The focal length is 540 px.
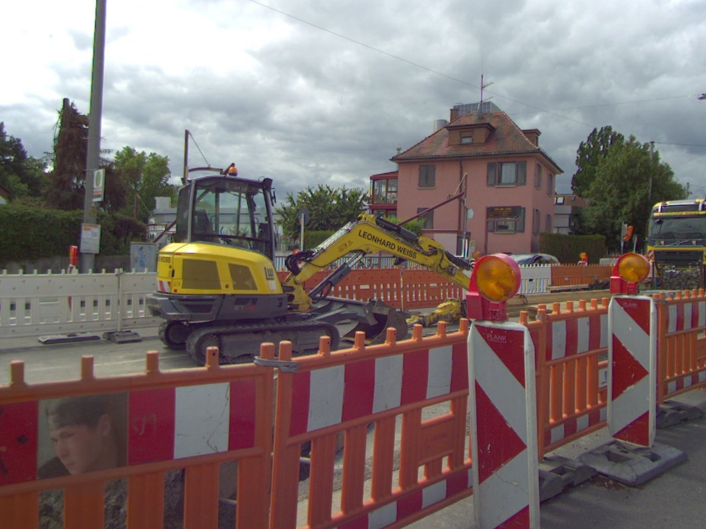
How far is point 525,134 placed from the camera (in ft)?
118

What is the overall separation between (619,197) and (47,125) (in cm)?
4338

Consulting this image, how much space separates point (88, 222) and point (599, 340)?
1490 centimetres

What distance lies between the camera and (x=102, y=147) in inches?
730

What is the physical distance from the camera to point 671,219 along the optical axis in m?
26.0

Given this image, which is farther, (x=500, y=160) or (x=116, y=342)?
(x=500, y=160)

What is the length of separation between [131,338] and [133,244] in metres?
8.87

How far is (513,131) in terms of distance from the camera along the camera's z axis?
1451 inches

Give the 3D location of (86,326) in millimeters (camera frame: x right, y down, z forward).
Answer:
(-4283, 970, 8379)

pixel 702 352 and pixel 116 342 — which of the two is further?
pixel 116 342

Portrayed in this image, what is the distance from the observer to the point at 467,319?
258 cm

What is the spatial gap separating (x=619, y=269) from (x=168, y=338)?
49.1ft

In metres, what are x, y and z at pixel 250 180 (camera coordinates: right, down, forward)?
(-1.50, -1.18, 7.81)

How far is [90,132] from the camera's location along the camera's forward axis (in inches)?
610

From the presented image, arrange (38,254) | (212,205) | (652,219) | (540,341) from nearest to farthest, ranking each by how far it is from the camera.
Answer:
(540,341)
(212,205)
(38,254)
(652,219)

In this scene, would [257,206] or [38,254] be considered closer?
[257,206]

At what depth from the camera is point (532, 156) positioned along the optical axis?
35787mm

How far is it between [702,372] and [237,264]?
5398 mm

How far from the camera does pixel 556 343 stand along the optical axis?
3943mm

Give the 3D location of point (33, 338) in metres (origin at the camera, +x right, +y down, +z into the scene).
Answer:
(-5.09, 1.14, 8.24)

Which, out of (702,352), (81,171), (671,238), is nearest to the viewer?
(702,352)

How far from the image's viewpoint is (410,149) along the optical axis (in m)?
38.6

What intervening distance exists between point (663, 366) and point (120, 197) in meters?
18.0
